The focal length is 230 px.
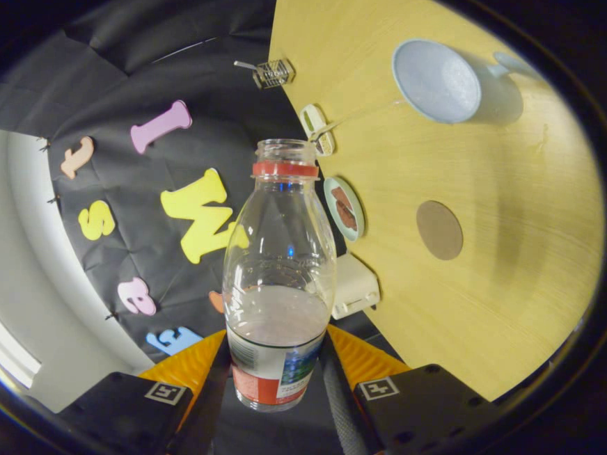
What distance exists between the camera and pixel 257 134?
77.6 centimetres

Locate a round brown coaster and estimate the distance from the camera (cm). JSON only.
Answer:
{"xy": [439, 229], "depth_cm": 30.4}

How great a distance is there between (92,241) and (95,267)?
19.7 centimetres

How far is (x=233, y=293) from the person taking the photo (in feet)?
0.312

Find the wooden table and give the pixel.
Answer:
[488,314]

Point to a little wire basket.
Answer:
(273, 73)

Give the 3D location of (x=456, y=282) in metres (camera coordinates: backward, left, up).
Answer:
(-0.292, -0.247, -0.093)

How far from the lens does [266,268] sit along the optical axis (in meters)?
0.091

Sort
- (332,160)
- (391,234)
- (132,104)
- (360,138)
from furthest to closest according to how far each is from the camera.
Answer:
(132,104), (332,160), (391,234), (360,138)

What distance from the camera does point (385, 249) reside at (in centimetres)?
53.3

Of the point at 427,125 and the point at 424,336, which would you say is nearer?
the point at 427,125

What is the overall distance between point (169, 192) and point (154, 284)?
54.4 cm

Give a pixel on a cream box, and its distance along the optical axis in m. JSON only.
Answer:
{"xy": [354, 286], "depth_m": 0.557}

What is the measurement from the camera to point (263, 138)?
0.780 m

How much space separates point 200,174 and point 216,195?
0.398ft

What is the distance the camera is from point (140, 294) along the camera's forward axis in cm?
94.9

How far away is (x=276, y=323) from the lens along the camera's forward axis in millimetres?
92

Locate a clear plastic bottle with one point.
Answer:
(280, 273)

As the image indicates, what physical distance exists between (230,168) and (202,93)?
1.357 feet

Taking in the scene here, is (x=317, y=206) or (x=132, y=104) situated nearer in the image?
(x=317, y=206)

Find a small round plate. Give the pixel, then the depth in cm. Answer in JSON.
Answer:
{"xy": [343, 209], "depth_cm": 63.0}

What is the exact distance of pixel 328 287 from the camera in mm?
102

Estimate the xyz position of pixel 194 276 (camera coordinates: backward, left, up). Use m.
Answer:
(-0.920, 0.485, -0.252)
